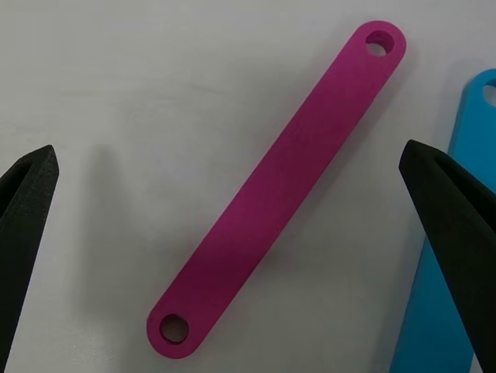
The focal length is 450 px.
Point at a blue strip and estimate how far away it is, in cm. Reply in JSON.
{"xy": [430, 363], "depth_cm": 12.4}
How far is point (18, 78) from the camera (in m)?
0.168
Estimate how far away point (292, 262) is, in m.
0.143
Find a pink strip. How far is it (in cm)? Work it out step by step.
Position in the image: (235, 245)
Endpoints: (158, 351), (394, 26)
Span in the image = √((394 − 158)² + (351 − 26)²) = 402 px
Actual span ≈ 12.9 cm
Depth = focal length × actual span / span in the image = 450 × 12.9 / 402 = 14.4 cm
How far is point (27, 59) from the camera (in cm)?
17.0
